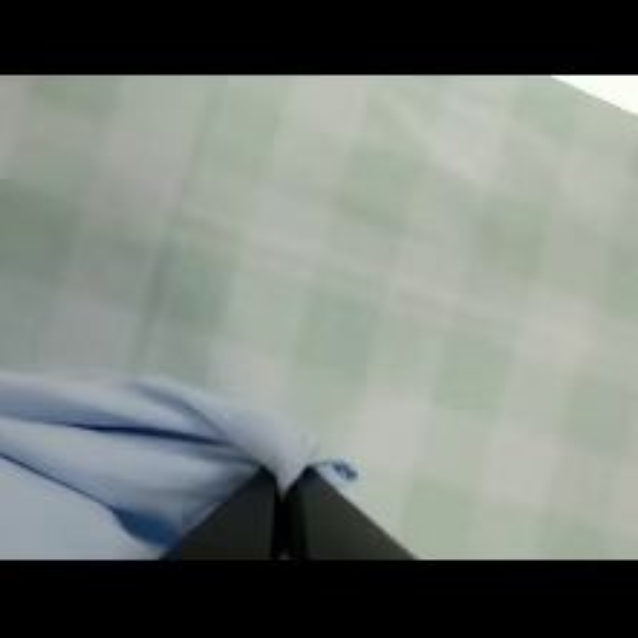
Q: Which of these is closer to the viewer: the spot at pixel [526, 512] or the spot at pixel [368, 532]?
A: the spot at pixel [368, 532]
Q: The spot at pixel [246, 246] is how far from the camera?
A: 13.3 inches
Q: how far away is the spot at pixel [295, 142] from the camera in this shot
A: 13.6 inches
